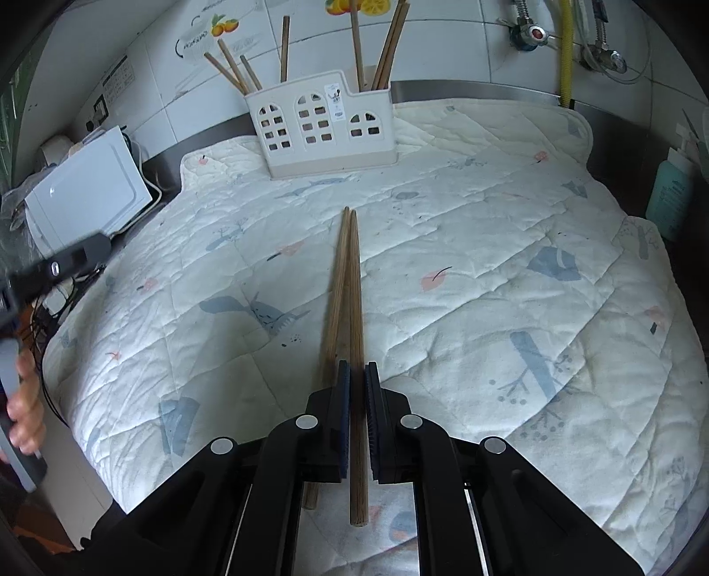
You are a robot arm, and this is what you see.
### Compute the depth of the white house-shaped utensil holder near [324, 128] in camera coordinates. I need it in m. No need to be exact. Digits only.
0.30

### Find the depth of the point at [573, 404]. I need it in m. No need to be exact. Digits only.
0.10

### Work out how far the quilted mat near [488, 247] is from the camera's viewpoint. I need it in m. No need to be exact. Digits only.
0.18

